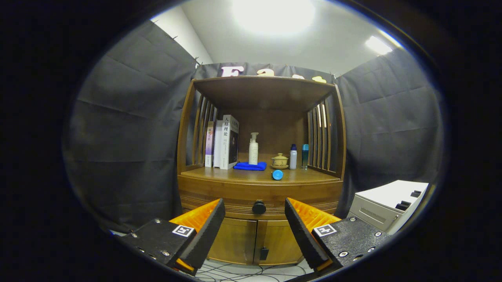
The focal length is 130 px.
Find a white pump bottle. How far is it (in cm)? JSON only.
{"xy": [253, 149], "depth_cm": 59.0}
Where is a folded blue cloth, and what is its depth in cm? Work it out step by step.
Location: (250, 166)
Edge pixels: (234, 166), (266, 166)
Apparent span = 266 − 234 = 32 px
Actual span ≈ 13.9 cm
Depth = focal length × actual span ÷ apparent span = 130 × 13.9 ÷ 32 = 56.5 cm
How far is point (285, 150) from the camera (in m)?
0.693
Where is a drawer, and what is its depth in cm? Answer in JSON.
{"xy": [219, 194], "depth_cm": 33.0}
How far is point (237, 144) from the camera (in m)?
0.662
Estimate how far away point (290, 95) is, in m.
0.486
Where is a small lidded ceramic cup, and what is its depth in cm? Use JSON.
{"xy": [279, 160], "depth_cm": 56.9}
